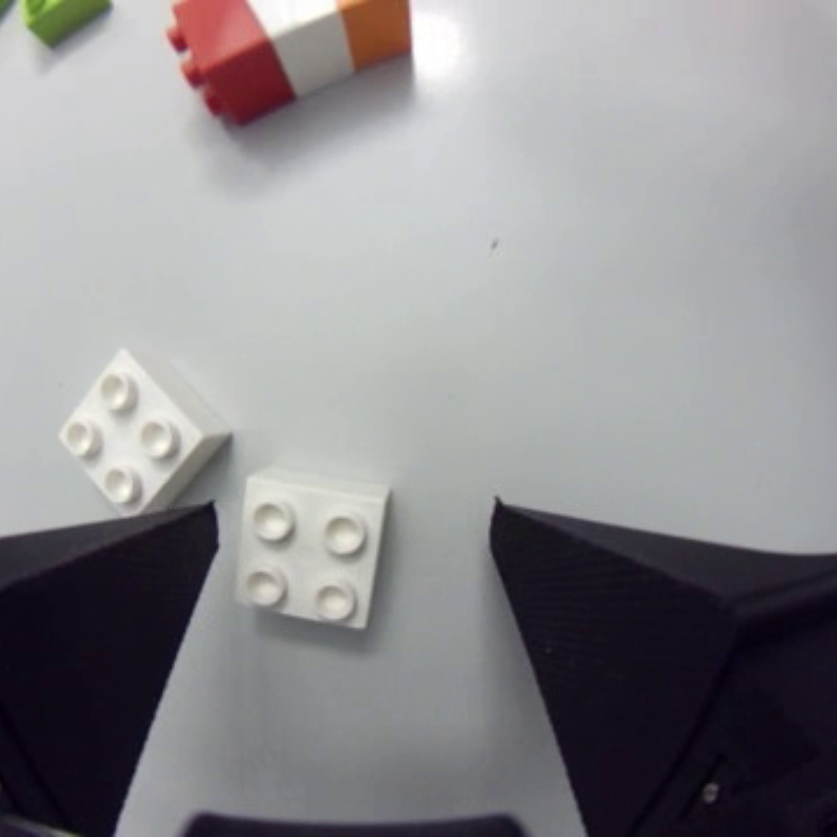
the white brick width (real) (centimeters): 3.0
sensor-to-white brick distance (centimeters): 11.0
